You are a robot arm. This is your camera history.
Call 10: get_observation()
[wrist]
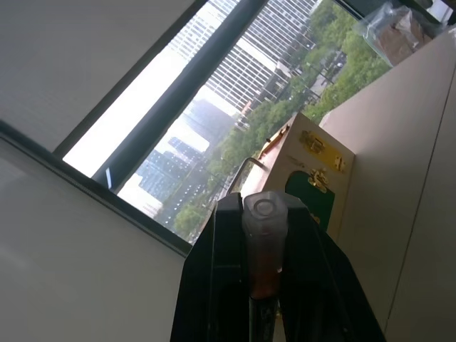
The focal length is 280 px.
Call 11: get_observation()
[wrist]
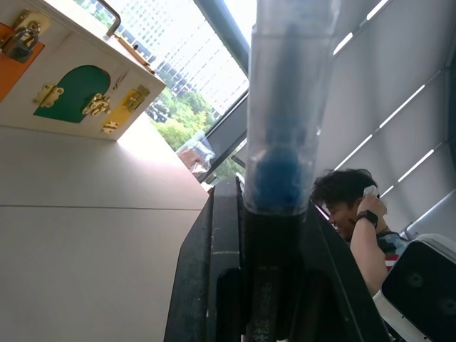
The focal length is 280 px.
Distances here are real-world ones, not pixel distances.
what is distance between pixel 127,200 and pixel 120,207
24 millimeters
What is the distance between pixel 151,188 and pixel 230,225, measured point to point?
394 millimeters
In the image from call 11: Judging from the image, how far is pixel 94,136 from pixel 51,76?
149 millimeters
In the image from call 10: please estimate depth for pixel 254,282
77 millimeters
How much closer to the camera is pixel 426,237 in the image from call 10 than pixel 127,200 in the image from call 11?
87 millimeters
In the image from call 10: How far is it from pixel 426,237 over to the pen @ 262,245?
277 millimeters
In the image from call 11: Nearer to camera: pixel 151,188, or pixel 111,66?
pixel 111,66
